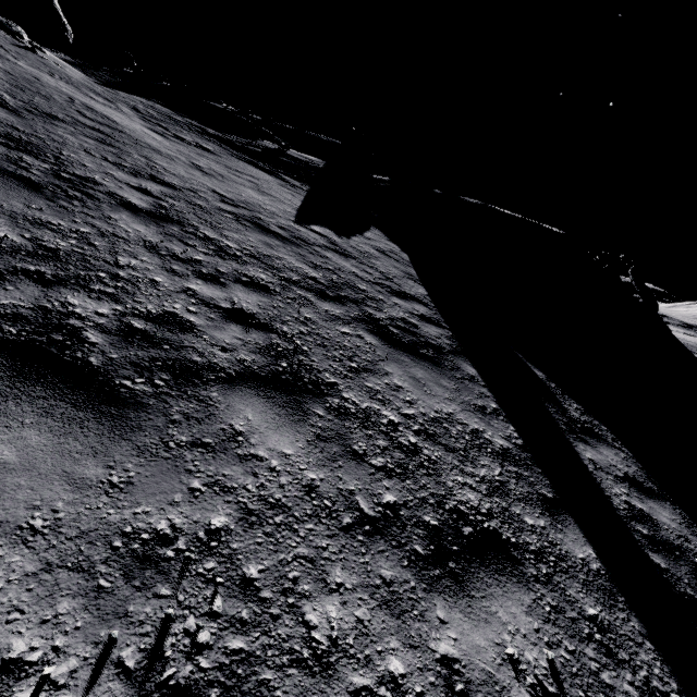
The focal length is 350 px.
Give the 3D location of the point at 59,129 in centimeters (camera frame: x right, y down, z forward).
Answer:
(-610, -463, 735)

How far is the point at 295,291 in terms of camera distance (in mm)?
5469

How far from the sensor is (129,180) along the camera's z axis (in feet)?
21.4

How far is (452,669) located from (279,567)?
112cm

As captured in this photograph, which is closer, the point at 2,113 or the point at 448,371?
the point at 448,371

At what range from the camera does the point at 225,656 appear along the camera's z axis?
5.26ft

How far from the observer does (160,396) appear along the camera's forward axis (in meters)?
2.67

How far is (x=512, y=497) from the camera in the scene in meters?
3.47

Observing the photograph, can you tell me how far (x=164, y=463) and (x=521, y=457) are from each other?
3812 millimetres

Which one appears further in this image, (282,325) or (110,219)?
(110,219)

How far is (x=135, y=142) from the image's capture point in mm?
9266

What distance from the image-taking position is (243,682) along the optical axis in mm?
1556

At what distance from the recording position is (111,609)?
1.57m

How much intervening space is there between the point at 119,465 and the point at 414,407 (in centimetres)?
292

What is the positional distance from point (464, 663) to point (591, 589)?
5.38ft

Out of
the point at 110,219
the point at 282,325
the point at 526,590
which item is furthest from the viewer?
the point at 110,219

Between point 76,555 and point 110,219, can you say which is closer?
point 76,555

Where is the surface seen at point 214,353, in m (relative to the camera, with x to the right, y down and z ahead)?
(-1.30, 0.05, 3.37)

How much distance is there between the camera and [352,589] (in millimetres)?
2086

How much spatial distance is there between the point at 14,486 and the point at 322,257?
6.54 m

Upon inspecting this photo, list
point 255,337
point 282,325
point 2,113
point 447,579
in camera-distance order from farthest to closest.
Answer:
1. point 2,113
2. point 282,325
3. point 255,337
4. point 447,579

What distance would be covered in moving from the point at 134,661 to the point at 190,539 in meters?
0.53

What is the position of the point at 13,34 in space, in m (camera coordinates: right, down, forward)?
(-12.57, -11.79, 13.08)
